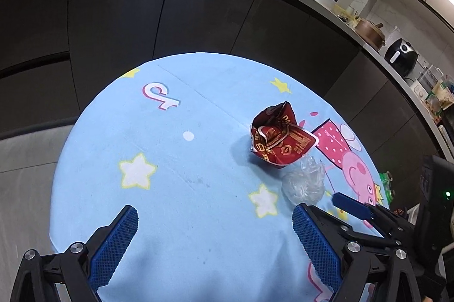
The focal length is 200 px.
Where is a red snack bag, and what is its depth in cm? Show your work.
Pixel: (278, 141)
Edge pixels: (259, 113), (296, 160)
Size in the image = √((296 - 259)² + (160 - 113)²) = 60 px
Physical size ≈ 6.9 cm
Distance from the camera = focal length · physical size / size in the image = 200 · 6.9 / 60 = 23.0 cm
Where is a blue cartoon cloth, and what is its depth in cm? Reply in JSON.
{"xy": [215, 272], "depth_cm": 14.6}
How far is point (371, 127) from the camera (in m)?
1.06
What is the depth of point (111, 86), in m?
0.22
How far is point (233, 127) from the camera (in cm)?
25.0
